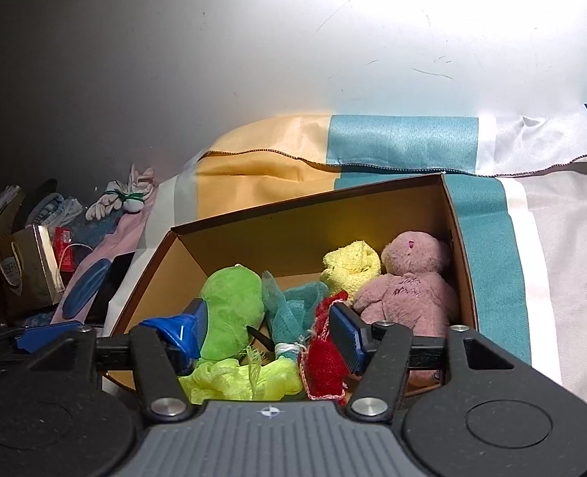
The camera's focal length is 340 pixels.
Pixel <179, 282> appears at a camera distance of 0.407 meters.
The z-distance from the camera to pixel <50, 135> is 0.829 meters.
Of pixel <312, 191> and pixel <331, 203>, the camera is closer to pixel <331, 203>.
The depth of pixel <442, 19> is 0.371 meters.
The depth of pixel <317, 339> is 0.276 meters.
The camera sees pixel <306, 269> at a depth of 0.418 meters.
